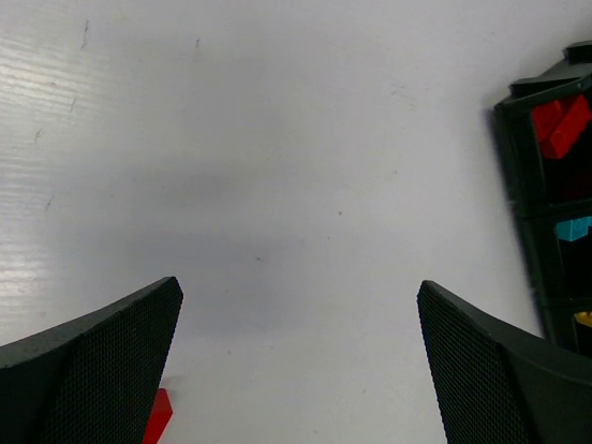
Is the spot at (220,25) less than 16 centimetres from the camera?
No
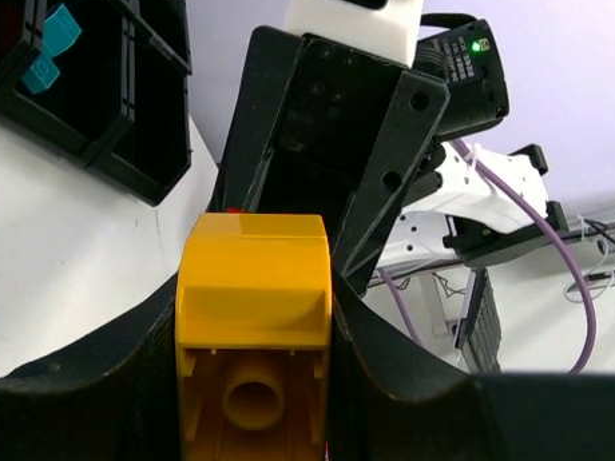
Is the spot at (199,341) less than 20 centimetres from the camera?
Yes
